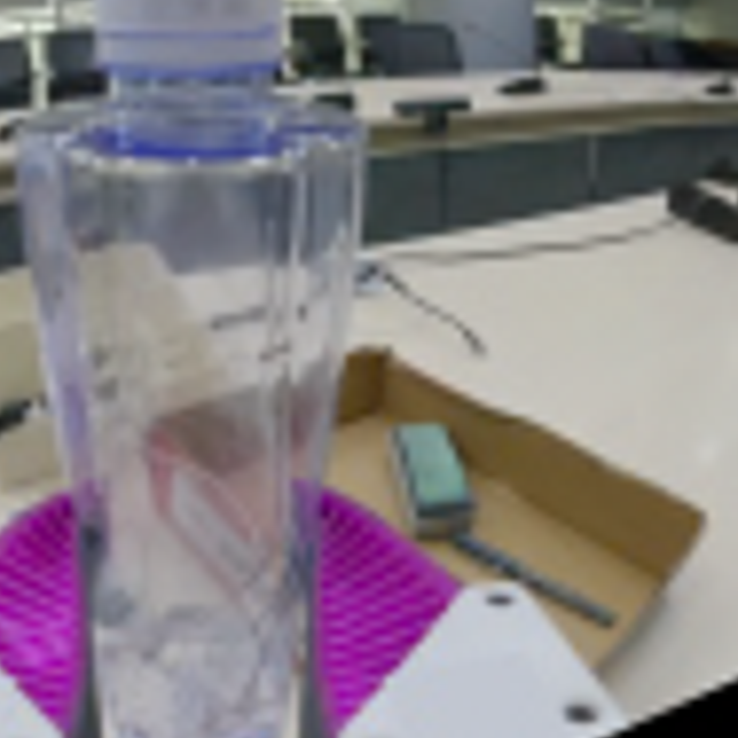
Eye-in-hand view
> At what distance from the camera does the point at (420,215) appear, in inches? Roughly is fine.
Depth: 135in.
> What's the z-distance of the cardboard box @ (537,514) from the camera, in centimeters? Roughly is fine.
Its depth is about 51cm.
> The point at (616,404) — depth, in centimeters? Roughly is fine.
Roughly 65cm.
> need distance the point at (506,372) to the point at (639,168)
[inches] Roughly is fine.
Around 134in.
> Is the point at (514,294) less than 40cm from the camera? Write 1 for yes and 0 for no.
0
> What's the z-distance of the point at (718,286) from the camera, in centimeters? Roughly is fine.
That's 91cm.
